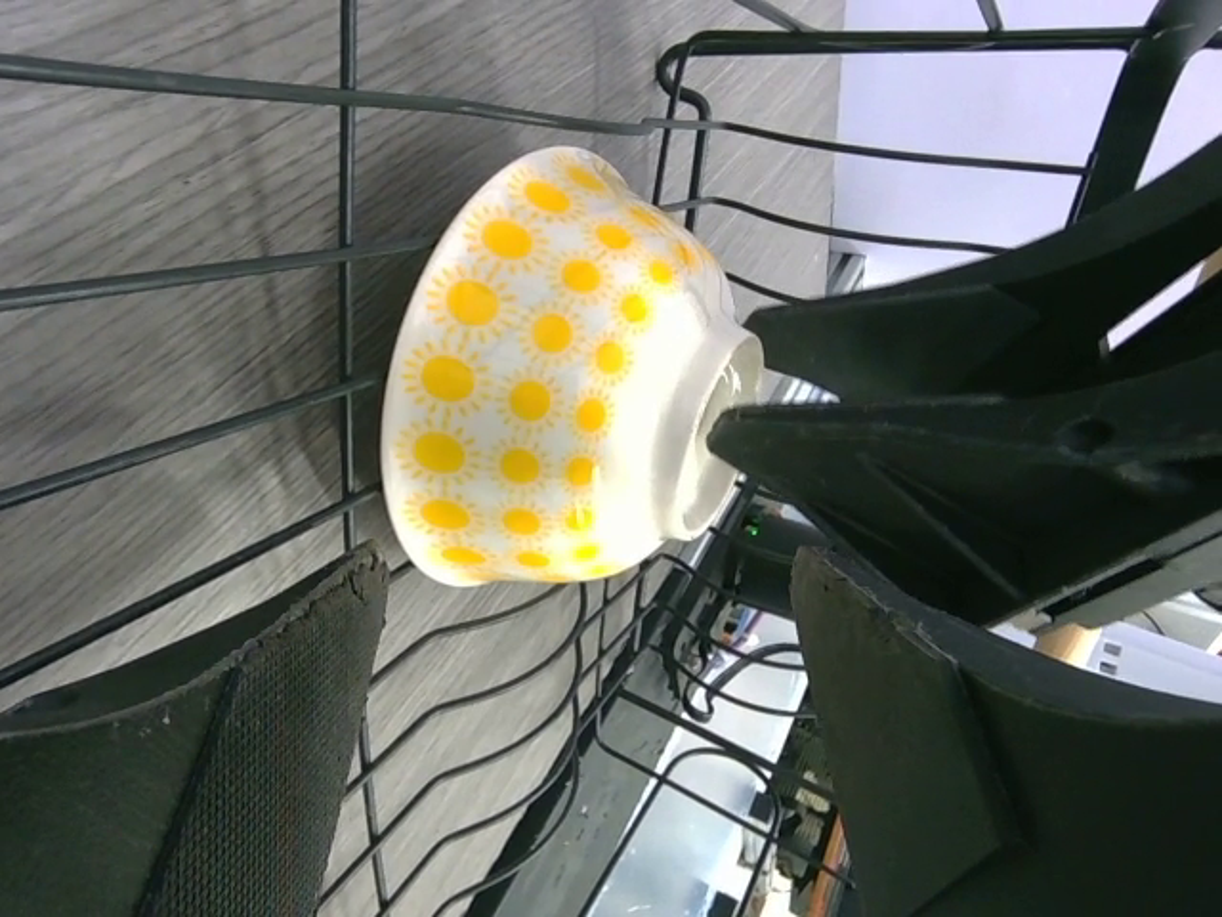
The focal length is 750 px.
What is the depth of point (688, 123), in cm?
26.7
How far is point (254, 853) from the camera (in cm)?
8.7
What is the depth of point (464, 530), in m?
0.17
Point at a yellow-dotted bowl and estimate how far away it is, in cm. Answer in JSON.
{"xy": [569, 352], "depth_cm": 15.0}
